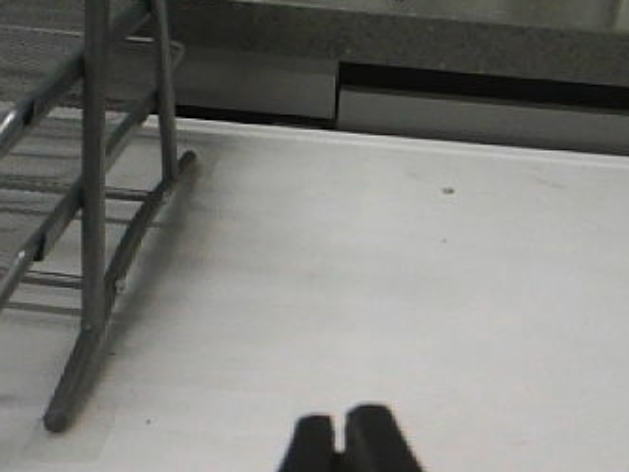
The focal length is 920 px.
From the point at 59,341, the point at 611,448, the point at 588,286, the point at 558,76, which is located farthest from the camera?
the point at 558,76

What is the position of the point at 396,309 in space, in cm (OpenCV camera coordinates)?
(4.3, 3.9, 49.0)

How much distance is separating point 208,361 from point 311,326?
0.198 feet

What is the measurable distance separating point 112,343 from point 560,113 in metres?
0.389

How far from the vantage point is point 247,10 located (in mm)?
656

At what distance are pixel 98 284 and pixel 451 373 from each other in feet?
0.557

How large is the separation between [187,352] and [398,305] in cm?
11.8

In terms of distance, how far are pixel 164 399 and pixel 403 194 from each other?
256 millimetres

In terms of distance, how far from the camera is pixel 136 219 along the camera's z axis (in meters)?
0.512

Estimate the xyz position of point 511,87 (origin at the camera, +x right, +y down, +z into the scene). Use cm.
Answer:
(14.5, -10.9, 67.8)

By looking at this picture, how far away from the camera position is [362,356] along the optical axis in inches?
17.71

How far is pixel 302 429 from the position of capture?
10.5cm

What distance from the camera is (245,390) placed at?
42.0cm

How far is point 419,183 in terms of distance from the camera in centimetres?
63.0

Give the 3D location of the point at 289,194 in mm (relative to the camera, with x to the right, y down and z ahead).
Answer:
(-16, -27, 601)

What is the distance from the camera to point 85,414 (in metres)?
0.399

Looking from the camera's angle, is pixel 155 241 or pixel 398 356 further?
pixel 155 241

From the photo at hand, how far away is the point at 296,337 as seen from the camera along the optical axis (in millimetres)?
461

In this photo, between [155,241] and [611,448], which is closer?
[611,448]

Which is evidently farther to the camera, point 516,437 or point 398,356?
point 398,356

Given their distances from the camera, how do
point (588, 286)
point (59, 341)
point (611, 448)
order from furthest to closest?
point (588, 286) > point (59, 341) > point (611, 448)

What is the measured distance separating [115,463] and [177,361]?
0.071 meters

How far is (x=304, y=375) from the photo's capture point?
433mm
